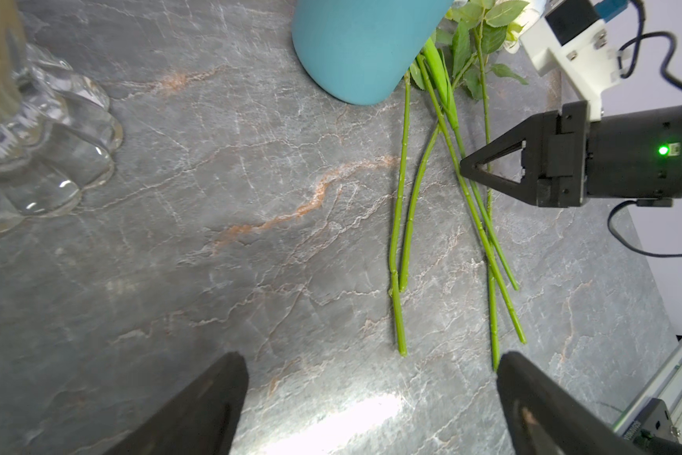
Along the approach vector, what's the offset from the TCP to the teal vase seen at <362, 28>? Give it in cm. Just the number. -> 14.5
The teal vase seen at <362, 28> is the target. How far do I shift sideways and vertically to align? Give it in cm. Just the number. Count left and up as positive. -> [0.3, 11.2]
